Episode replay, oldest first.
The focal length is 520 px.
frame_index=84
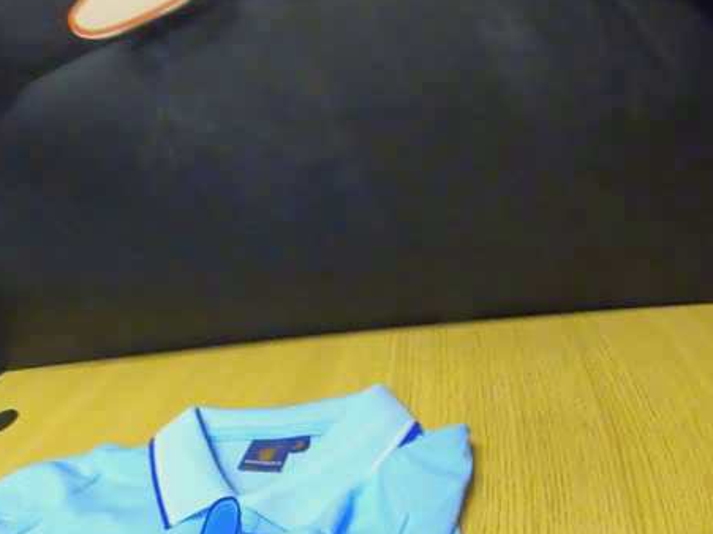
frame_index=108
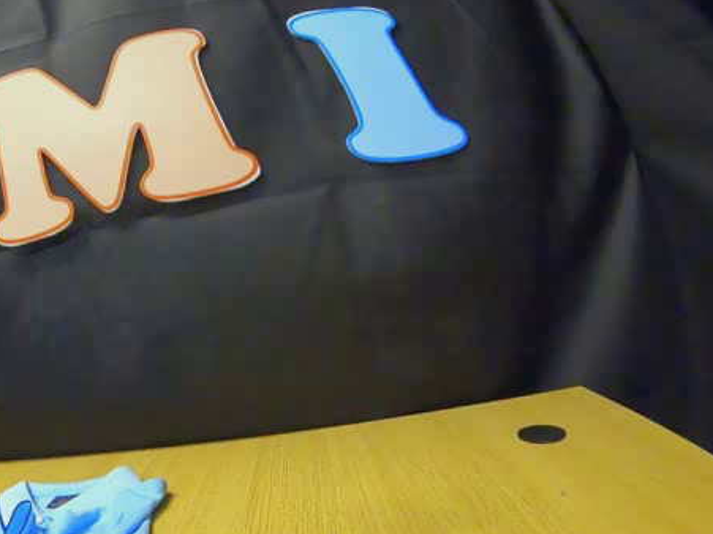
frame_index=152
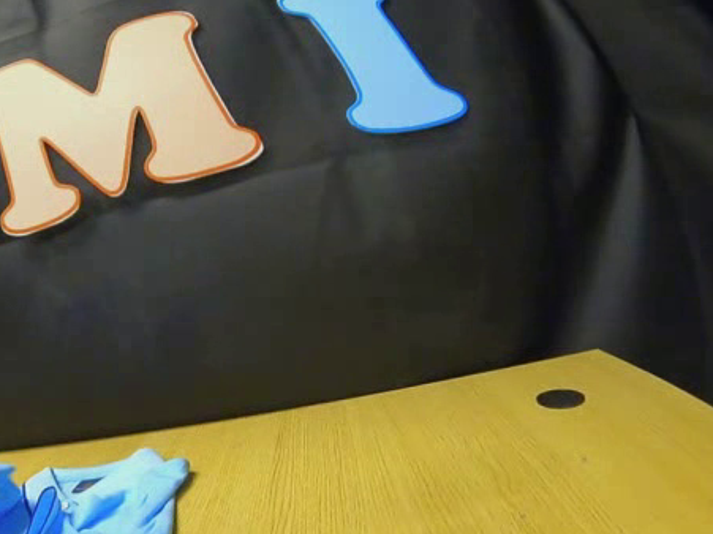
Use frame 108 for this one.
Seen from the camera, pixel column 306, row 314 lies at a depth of 0.622 m.
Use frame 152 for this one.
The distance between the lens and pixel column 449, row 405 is 0.562 m.
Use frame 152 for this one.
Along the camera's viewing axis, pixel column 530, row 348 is 0.691 m out.
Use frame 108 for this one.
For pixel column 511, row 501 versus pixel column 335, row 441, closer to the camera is pixel column 511, row 501.
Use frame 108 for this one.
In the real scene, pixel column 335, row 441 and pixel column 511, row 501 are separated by 0.246 m, point to point.
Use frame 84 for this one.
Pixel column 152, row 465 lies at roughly 0.268 m from the camera.
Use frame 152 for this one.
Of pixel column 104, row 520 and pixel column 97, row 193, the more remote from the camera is pixel column 97, row 193.
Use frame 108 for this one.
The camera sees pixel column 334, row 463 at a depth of 0.485 m.
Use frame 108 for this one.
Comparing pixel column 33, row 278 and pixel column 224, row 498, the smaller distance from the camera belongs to pixel column 224, row 498.
